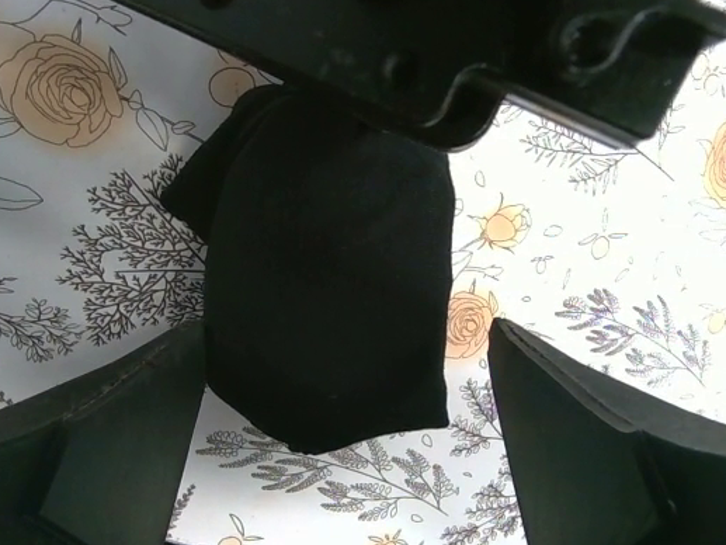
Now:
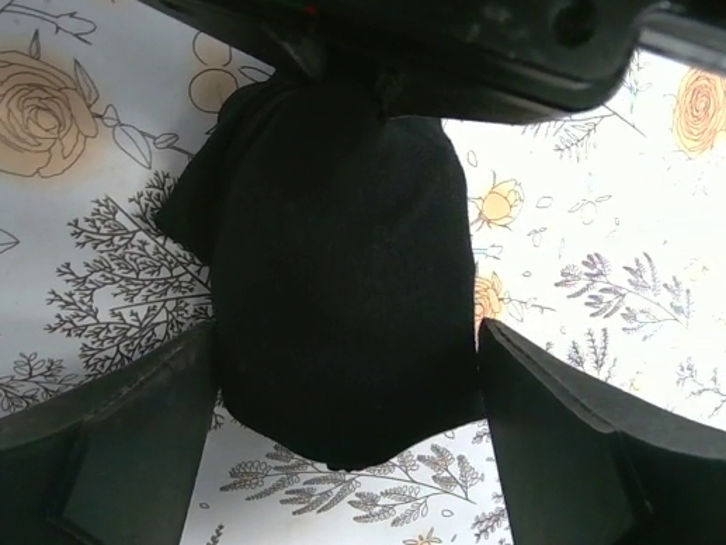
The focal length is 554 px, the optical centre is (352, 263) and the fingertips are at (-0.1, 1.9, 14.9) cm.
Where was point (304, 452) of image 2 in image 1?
[274, 436]
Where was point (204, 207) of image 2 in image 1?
[207, 191]
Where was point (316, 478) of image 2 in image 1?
[289, 459]
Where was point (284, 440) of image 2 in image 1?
[258, 422]
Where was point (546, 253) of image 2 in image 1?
[550, 281]
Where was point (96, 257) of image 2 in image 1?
[108, 223]
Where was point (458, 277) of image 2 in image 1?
[428, 288]
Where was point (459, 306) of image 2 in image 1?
[430, 316]
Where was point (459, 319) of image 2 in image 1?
[426, 326]
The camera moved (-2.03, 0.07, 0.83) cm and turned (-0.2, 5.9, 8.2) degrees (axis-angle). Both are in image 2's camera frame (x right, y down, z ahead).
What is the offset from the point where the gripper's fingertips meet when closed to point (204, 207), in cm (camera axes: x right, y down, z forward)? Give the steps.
Same point in image 1: (207, 191)
Lens distortion: small
Corrected for the turn = (207, 191) rotated by (0.2, -5.9, -8.2) degrees = (135, 213)
Disparity in x = 135 − 204 = -69 px
Pixels from centre = 135 − 352 = -217 px
Depth = (focal length × move right − pixels from centre × move ahead) ÷ disparity = (554 × (-2.03) − (-217) × 0.83) ÷ (-69) = (-1124.62 − (-180.11)) ÷ (-69) = -944.51 ÷ (-69) = 13.7 cm
Right of the camera = (x − centre x) × depth ÷ focal length = (204 − 352) × 13.7 ÷ 554 = -3.7 cm
Down from the camera = (y − centre y) × depth ÷ focal length = (207 − 263) × 13.7 ÷ 554 = -1.4 cm
Offset = (right, down, depth) − fingertips = (-3.7, -1.4, 13.7) − (-0.1, 1.9, 14.9) = (-3.6, -3.3, -1.2) cm
Would closing now pinch that exact spot? no
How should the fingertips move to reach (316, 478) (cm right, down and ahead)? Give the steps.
Same point in image 1: (289, 459)
Lens distortion: small
Corrected for the turn = (289, 459) rotated by (0.2, -5.9, -8.2) degrees = (260, 471)
Disparity in x = 260 − 316 = -56 px
Pixels from centre = 260 − 352 = -92 px
Depth = (focal length × move right − pixels from centre × move ahead) ÷ disparity = (554 × (-2.03) − (-92) × 0.83) ÷ (-56) = (-1124.62 − (-76.36)) ÷ (-56) = -1048.26 ÷ (-56) = 18.7 cm
Right of the camera = (x − centre x) × depth ÷ focal length = (316 − 352) × 18.7 ÷ 554 = -1.2 cm
Down from the camera = (y − centre y) × depth ÷ focal length = (478 − 263) × 18.7 ÷ 554 = 7.3 cm
Offset = (right, down, depth) − fingertips = (-1.2, 7.3, 18.7) − (-0.1, 1.9, 14.9) = (-1.1, 5.4, 3.8) cm
Would closing now pinch that exact spot? no
